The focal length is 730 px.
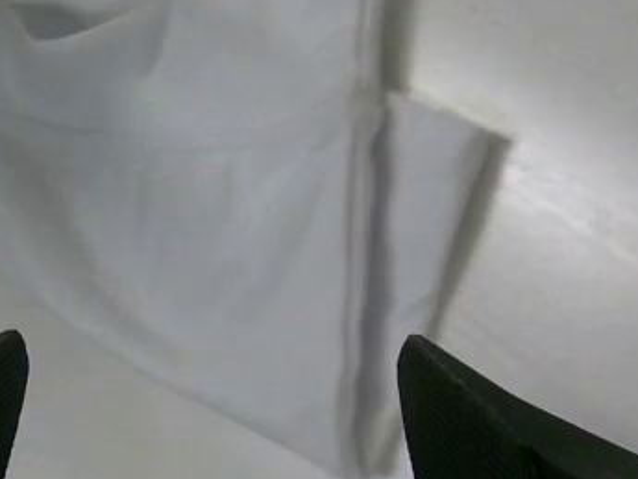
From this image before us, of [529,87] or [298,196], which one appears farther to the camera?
[298,196]

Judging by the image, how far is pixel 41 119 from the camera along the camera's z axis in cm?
44.0

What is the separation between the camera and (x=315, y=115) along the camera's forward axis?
0.310 m

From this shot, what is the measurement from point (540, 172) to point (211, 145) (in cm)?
15.8

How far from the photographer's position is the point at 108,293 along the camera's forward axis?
38.6cm

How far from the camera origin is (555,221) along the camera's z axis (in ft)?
0.815

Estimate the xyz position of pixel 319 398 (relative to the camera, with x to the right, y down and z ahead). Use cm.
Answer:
(-0.1, 6.5, 29.7)

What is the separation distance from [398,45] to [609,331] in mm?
133

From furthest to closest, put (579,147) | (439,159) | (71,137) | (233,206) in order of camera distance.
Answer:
(71,137), (233,206), (439,159), (579,147)

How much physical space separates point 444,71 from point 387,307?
91 millimetres

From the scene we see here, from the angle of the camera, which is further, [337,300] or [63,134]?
[63,134]

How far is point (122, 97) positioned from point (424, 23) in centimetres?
18.1

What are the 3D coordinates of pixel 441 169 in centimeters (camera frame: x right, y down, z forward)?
(4.4, -2.5, 27.1)

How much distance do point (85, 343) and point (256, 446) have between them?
5.28 inches

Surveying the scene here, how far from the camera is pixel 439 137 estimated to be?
272mm

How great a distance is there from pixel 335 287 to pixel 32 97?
26.6 centimetres

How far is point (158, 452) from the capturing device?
0.355 meters

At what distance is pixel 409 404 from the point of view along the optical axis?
0.140 m

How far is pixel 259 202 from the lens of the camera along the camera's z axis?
0.325 metres

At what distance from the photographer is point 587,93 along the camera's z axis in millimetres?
247

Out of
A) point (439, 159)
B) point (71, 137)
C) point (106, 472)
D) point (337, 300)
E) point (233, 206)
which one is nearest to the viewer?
point (439, 159)

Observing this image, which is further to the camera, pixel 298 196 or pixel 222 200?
pixel 222 200

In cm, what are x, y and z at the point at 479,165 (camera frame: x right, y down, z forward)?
(5.6, -2.6, 26.5)
